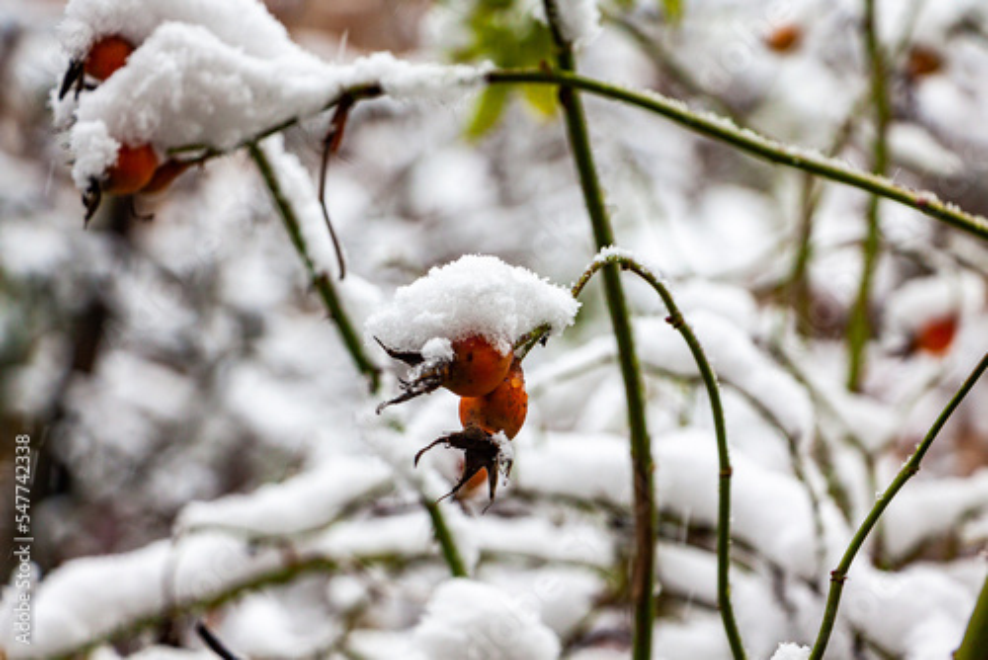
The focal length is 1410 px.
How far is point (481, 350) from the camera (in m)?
0.288
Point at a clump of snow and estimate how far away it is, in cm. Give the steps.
Location: (473, 305)
Edge pixels: (368, 319), (570, 295)
Span in the image = sqrt((570 - 368)^2 + (319 - 295)^2) = 203 px
Physical span ≈ 4.1 cm
Depth = focal length * physical span / span in the image = 1410 * 4.1 / 203 = 28.5 cm
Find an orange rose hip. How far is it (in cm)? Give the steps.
Location: (498, 406)
Edge pixels: (465, 425), (524, 386)
Span in the image = sqrt((524 - 465)^2 + (425 - 386)^2) = 71 px
Physical span ≈ 1.5 cm
Depth = focal length * physical span / span in the image = 1410 * 1.5 / 71 = 29.8 cm
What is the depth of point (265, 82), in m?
0.336
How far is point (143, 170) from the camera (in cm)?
33.7
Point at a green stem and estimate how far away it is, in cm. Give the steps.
Location: (346, 336)
Edge pixels: (251, 143), (465, 574)
Span in the image = sqrt((465 - 251)^2 + (574 - 143)^2) = 481 px
Physical span ≈ 13.1 cm
Depth = focal length * physical span / span in the image = 1410 * 13.1 / 481 = 38.4 cm
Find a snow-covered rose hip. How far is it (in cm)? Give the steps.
Location: (473, 350)
Edge pixels: (471, 255), (493, 498)
Span in the image = sqrt((493 - 471)^2 + (498 - 255)^2) = 244 px
Physical span ≈ 5.0 cm
Depth = focal length * physical span / span in the image = 1410 * 5.0 / 244 = 28.9 cm
